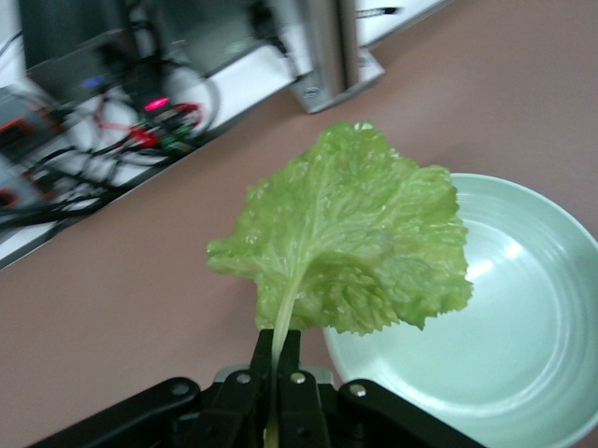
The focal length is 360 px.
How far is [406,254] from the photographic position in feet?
0.518

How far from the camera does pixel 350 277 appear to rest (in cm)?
16.2

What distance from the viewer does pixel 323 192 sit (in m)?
0.160

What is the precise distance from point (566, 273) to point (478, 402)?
10.9 cm

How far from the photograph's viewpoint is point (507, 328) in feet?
0.828

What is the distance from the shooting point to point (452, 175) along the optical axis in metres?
0.282

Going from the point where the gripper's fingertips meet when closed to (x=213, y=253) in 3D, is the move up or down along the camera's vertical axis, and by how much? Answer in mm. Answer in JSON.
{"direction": "up", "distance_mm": 50}

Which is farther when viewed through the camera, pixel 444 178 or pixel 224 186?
pixel 224 186

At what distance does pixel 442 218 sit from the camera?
0.533ft

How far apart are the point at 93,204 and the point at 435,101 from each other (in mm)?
352

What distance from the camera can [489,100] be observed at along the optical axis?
1.067 feet

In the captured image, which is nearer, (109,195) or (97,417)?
(97,417)

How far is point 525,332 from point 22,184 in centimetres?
47.0

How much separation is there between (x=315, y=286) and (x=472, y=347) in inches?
6.09

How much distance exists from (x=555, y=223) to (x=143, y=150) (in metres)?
0.373

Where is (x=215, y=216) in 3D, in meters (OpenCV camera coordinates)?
(-0.081, -0.011, 0.340)

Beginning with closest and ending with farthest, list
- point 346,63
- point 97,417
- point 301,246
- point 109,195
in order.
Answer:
point 97,417 < point 301,246 < point 346,63 < point 109,195

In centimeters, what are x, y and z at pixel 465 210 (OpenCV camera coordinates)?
(12.9, -1.4, 28.5)

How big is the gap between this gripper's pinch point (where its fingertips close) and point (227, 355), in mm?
148

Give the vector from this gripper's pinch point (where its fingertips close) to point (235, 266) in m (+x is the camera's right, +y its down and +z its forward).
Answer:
(-0.021, -0.044, 0.006)

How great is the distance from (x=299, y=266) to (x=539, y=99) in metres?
0.296

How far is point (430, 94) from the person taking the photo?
338mm

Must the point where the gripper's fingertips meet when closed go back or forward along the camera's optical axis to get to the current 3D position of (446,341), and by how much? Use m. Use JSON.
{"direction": "forward", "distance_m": 0.093}

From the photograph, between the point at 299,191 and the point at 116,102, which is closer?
the point at 299,191

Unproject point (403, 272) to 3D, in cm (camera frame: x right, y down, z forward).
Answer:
(4.4, 1.9, 15.6)

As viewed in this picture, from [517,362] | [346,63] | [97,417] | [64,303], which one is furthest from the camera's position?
[64,303]

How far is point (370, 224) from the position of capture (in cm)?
15.7
